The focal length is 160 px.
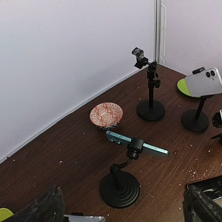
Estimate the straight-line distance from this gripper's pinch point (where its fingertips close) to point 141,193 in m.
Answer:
0.351

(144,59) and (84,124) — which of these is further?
(84,124)

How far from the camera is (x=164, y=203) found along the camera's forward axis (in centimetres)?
35.4

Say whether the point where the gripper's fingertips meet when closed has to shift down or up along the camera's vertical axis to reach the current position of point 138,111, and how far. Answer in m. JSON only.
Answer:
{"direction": "up", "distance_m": 0.055}

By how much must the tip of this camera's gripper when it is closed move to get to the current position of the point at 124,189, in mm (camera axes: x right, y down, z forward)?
(27, 157, 295)

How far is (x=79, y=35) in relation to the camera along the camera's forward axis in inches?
21.57

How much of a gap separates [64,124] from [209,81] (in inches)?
21.30

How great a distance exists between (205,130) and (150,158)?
239 mm

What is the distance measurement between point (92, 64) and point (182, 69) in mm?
537

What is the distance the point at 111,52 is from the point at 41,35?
1.102 feet

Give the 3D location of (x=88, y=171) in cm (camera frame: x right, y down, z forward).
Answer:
(-7.2, 18.8, 45.9)

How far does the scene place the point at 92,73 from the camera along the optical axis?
0.683 metres

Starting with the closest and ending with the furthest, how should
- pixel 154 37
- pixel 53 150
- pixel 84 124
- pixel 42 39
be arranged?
pixel 42 39, pixel 53 150, pixel 84 124, pixel 154 37

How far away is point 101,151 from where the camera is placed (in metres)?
0.507

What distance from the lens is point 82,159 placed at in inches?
19.42

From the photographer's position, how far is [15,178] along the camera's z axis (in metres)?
0.458

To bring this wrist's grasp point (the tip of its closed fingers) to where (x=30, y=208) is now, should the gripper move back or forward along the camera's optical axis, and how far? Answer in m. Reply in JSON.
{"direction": "back", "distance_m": 0.030}

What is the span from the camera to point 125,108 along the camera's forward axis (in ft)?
2.103

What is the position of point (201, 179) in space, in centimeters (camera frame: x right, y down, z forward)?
(26.9, 20.5, 37.8)

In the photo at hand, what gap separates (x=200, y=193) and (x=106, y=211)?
37.0 centimetres

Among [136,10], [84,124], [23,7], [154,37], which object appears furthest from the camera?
[154,37]

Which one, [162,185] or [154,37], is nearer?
[162,185]

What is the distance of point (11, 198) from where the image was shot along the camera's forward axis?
0.402 meters

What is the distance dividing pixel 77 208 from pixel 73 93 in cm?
45.8

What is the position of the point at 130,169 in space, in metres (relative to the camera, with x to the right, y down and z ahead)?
(0.057, 0.178, 0.444)

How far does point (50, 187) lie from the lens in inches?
16.88

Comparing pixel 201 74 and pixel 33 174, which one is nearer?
pixel 201 74
